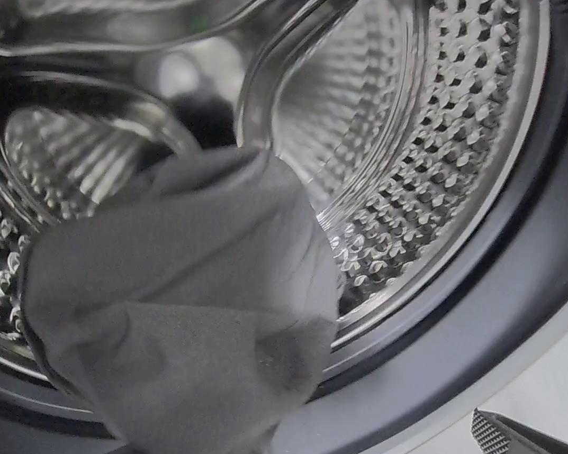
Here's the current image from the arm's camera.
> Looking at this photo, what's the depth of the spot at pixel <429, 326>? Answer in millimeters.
approx. 143 millimeters
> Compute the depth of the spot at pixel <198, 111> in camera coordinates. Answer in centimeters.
approx. 25.0 centimeters
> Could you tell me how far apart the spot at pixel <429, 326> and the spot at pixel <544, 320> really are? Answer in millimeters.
approx. 68 millimeters
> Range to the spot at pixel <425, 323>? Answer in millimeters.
approx. 146 millimeters
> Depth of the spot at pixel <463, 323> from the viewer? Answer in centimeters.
approx. 12.7 centimeters
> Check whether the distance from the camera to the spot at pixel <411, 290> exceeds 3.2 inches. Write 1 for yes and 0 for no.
1
